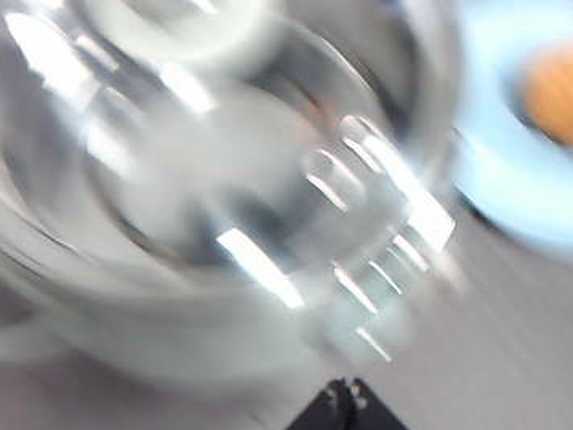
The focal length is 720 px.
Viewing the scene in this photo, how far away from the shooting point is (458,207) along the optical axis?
44.9 centimetres

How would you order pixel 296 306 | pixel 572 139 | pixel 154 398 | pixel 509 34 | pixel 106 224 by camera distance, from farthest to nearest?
pixel 509 34
pixel 572 139
pixel 154 398
pixel 106 224
pixel 296 306

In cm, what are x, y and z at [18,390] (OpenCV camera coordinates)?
(-14.6, 9.7, 40.8)

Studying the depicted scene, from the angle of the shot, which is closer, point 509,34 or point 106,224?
point 106,224

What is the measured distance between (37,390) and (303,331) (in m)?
0.18

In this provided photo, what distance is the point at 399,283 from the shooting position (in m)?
0.32

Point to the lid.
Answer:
(192, 96)

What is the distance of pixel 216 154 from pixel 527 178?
0.681 ft

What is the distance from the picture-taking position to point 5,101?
350 mm

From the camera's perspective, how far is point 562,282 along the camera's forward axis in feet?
1.39

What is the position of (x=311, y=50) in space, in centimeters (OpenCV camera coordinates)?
(1.4, -8.9, 40.0)

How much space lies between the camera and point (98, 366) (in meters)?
0.41

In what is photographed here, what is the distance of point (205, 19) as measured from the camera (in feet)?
0.96

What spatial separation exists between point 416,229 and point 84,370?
0.21m

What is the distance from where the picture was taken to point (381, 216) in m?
0.30

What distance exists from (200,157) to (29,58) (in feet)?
0.30

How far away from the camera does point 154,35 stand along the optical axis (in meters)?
0.30

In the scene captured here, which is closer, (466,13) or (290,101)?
(290,101)
